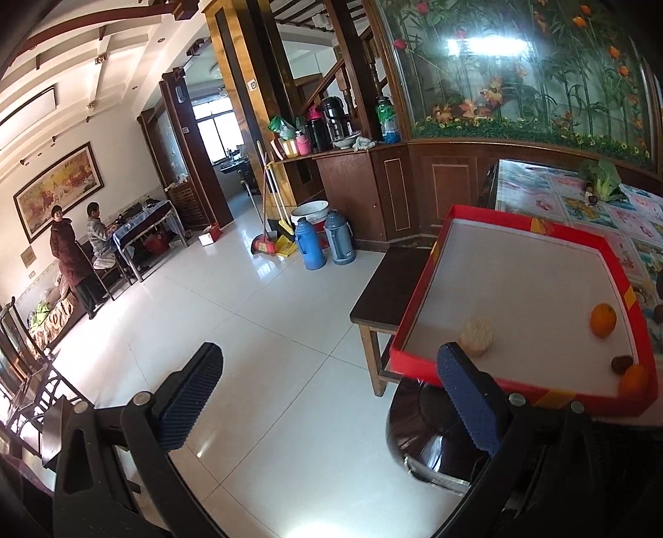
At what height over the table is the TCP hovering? approximately 2.7 in
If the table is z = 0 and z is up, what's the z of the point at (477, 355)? approximately 0.0 in
